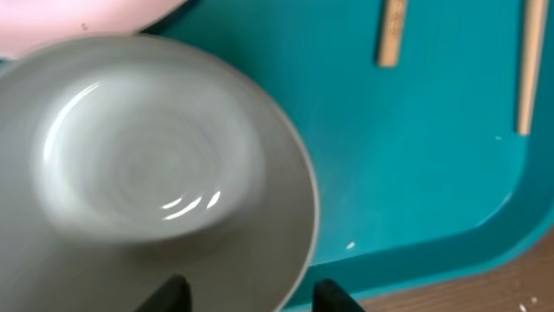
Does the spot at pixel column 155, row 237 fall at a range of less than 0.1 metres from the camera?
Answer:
No.
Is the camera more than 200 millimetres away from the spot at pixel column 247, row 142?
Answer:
No.
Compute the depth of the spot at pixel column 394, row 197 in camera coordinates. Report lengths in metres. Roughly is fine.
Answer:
It's 0.19 metres away.
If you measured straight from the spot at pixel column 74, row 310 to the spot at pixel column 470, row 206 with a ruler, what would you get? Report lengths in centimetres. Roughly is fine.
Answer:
Looks like 19 centimetres.
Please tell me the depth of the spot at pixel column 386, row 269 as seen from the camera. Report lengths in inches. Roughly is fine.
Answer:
Somewhere near 8 inches.
